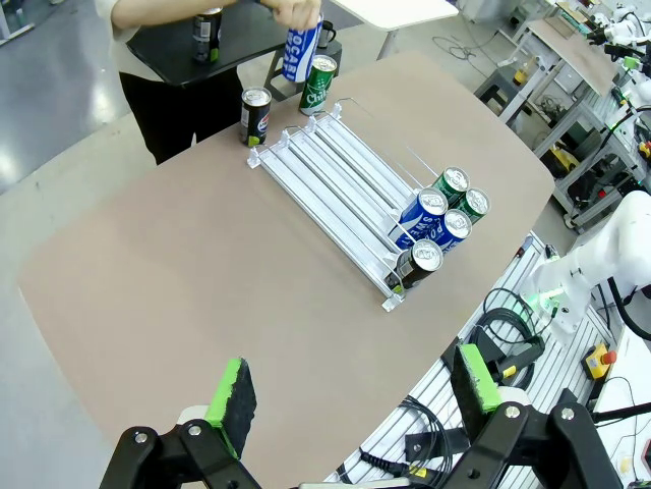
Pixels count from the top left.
Width-wise, the blue can at pixel (428, 208) comes in at 5.0 cm.
In this image, the depth of the blue can at pixel (428, 208) is roughly 55.1 cm.
The camera sees the rack at pixel (338, 177) at a depth of 70.2 cm.
